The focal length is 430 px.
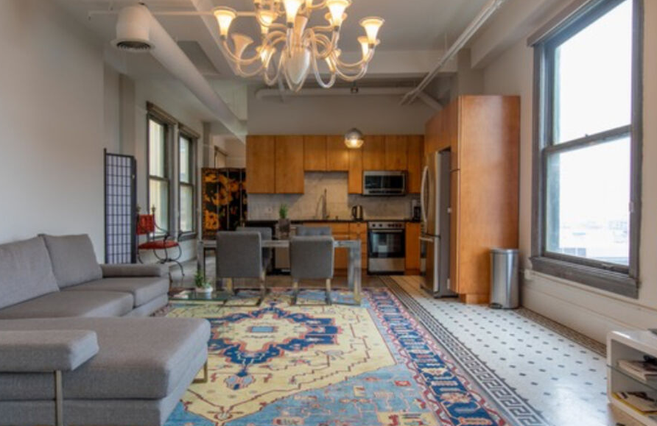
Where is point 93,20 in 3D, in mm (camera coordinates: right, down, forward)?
(-2559, -2101, 4659)

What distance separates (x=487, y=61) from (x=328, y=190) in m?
3.43

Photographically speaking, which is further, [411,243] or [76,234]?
[411,243]

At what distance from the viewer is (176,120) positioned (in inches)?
342

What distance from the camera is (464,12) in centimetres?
501

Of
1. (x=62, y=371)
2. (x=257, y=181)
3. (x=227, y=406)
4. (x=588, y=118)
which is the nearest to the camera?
(x=62, y=371)

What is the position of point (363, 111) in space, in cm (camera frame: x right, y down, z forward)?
(64, -186, 795)

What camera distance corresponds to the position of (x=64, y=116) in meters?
4.44

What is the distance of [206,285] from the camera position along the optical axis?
4760 millimetres

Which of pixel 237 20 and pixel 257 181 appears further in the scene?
pixel 257 181

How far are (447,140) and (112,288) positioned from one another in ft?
13.6

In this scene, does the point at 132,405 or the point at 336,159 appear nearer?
the point at 132,405

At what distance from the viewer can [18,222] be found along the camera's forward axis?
3.75 m

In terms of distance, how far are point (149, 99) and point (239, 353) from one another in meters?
5.70

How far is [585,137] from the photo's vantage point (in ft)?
12.8

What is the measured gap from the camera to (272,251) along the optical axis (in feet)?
24.1

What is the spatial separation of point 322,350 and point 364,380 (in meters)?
0.62

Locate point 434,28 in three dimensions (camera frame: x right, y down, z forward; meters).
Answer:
(1.32, -2.31, 5.48)

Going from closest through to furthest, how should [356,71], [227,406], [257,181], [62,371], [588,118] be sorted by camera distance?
[62,371], [227,406], [588,118], [356,71], [257,181]

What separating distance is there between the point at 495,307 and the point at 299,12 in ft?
11.9

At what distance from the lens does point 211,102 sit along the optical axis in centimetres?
646

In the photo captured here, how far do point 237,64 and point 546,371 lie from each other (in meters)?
3.33

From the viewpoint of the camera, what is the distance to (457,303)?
5.00 m
